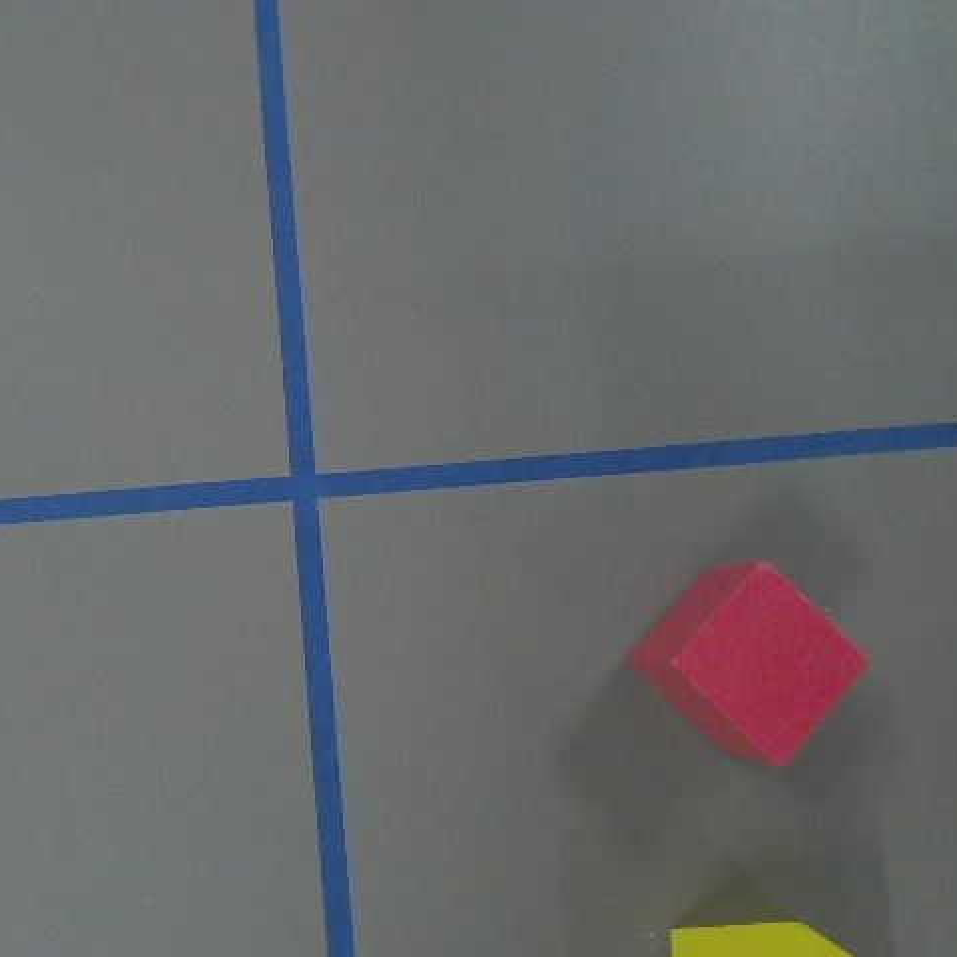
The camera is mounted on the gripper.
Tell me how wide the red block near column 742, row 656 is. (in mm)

Approximately 62 millimeters.

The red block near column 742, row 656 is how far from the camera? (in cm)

Close to 31.2 centimeters.

